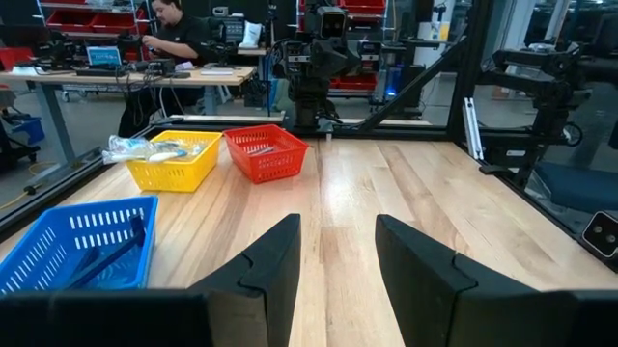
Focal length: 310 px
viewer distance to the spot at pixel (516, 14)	407.5 centimeters
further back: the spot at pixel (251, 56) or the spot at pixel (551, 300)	The spot at pixel (251, 56)
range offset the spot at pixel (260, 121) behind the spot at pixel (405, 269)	73.2 centimeters
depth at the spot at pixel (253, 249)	7.8 centimeters
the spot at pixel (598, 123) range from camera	200.6 centimeters
